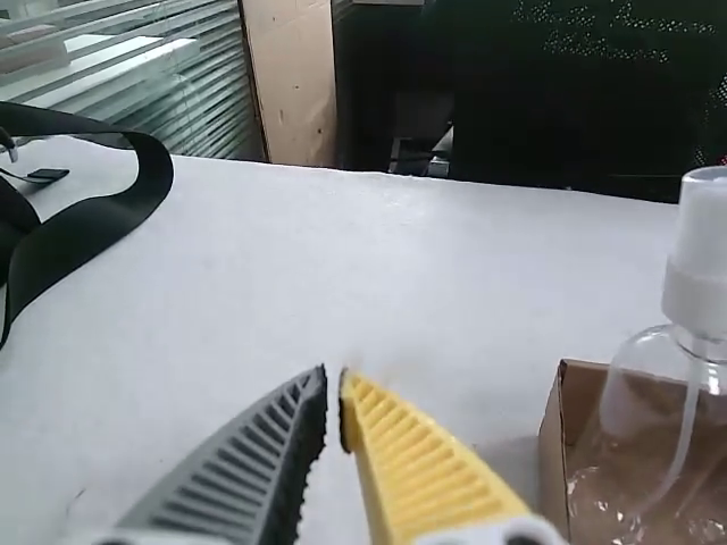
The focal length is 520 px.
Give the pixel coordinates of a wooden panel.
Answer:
[289,80]

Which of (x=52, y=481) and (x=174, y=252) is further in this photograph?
(x=174, y=252)

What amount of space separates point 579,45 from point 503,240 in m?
0.208

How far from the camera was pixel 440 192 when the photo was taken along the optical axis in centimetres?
35.7

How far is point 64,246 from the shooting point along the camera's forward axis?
301mm

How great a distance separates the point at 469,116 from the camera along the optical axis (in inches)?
19.15

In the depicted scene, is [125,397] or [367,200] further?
[367,200]

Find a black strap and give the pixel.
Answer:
(158,169)

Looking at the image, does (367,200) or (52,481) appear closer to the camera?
(52,481)

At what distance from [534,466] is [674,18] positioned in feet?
1.214

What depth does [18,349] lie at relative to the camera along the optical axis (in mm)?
254

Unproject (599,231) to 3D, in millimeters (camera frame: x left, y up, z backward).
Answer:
(-157, 23, -334)

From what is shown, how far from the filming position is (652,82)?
423mm

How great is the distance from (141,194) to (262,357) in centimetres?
16.6

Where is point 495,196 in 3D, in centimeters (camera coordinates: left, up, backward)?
(-9.6, 4.8, -35.4)

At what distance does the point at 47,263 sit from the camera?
0.964 ft

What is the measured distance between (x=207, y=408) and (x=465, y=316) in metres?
0.140

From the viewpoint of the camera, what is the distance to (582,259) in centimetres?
31.4

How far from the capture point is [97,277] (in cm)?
28.6
